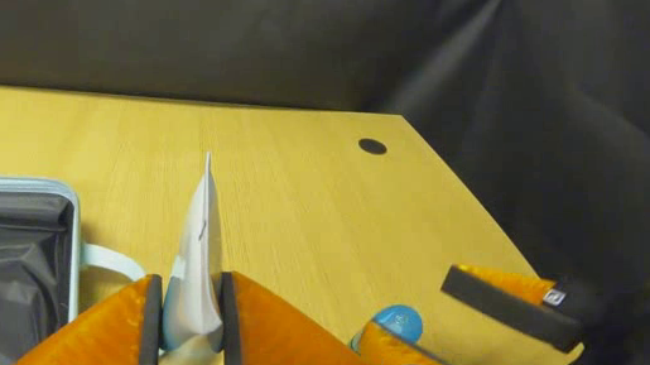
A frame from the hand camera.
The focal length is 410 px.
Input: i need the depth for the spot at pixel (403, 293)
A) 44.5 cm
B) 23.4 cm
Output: A) 44.5 cm
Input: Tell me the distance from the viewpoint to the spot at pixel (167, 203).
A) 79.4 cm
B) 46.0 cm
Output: B) 46.0 cm
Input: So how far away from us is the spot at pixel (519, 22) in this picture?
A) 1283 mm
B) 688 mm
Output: B) 688 mm
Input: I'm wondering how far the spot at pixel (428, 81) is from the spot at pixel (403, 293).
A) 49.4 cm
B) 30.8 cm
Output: A) 49.4 cm
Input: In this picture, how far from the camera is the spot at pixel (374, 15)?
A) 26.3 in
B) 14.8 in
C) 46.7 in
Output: A) 26.3 in
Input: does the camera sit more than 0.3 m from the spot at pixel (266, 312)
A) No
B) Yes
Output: A) No
